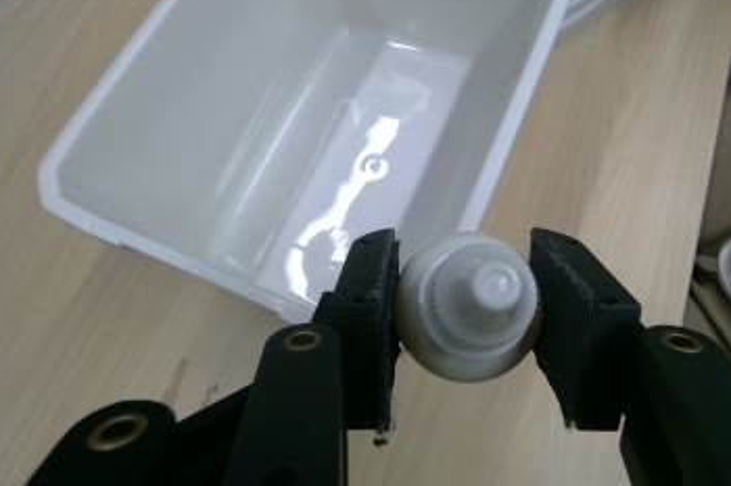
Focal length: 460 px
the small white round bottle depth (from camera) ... 3.2in
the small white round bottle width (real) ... 1.1in
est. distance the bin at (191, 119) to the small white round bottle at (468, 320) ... 9.6in
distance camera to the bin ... 10.3in
